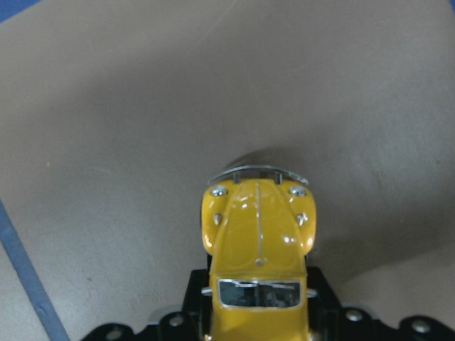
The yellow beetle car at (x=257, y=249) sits 12.1 cm from the camera.
